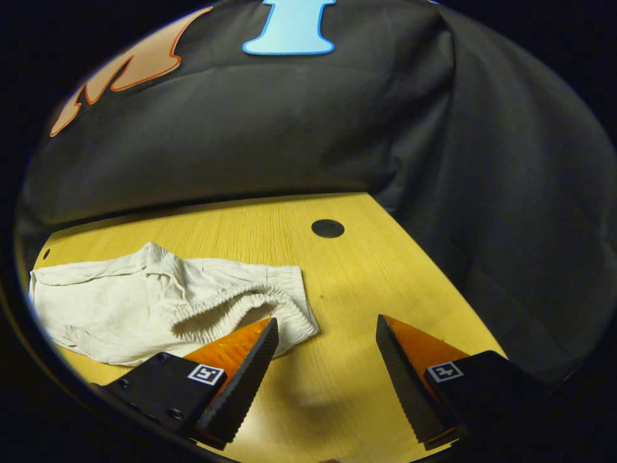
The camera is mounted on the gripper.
<question>i need the depth for the point at (412, 284)</question>
<answer>9.7 inches</answer>
<question>Estimate the distance between the camera and the point at (264, 85).</question>
<answer>9.3 inches</answer>
<question>Check whether the point at (393, 184) lies at a greater depth than the point at (281, 145).</question>
<answer>Yes</answer>
<question>What distance is the point at (176, 197) from the camera at?</question>
<answer>13.1 inches</answer>
